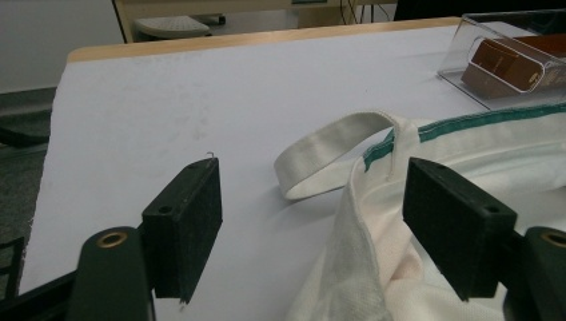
Question: Is point (38,90) in excess of 64 cm from the lens? Answer yes or no.
Answer: yes

Question: From where this photo was taken, how far away is point (155,237)?
Answer: 6.8 cm

Question: At what distance from the camera does point (131,16) appear?
Answer: 116.0 cm

Question: Find out if point (236,193) is farther than 50 cm from the camera
Answer yes or no.
Answer: no

Question: From this vantage point, how far off is point (123,211)?
Answer: 20.4 cm

Question: How far apart are point (123,211) and point (426,174) in real space, point to point?
Answer: 19.8 cm

Question: Give me the depth of point (426,174).
Answer: 8.9 cm

